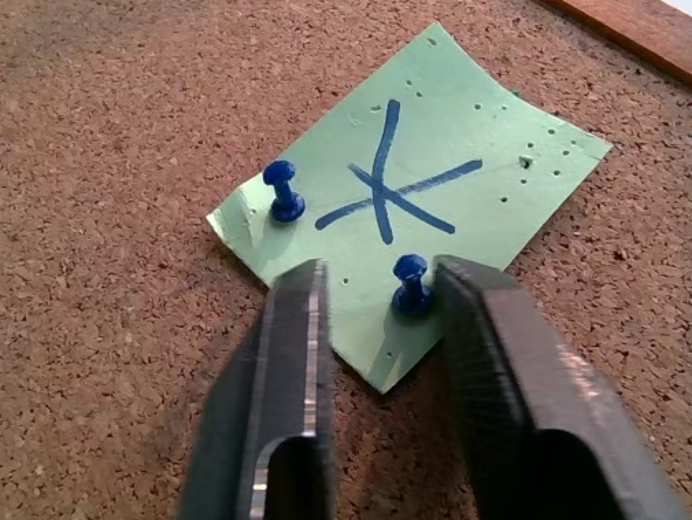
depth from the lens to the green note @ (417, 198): 4.6 inches
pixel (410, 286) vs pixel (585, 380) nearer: pixel (585, 380)
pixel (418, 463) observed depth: 3.7 inches
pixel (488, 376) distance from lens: 2.8 inches
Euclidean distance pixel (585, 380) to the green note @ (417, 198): 2.4 inches
